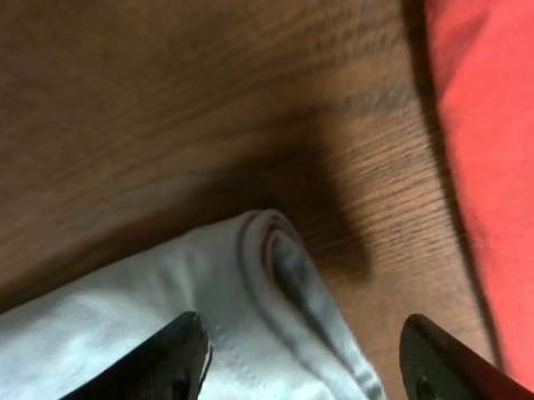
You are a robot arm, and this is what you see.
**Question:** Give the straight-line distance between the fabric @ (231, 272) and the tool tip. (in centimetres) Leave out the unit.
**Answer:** 2.4

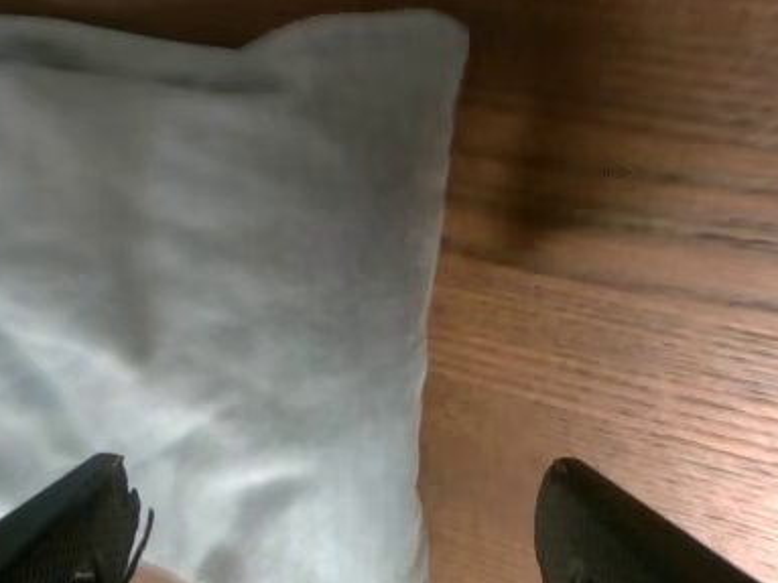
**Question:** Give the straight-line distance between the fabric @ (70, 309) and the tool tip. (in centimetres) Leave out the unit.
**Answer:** 8.1

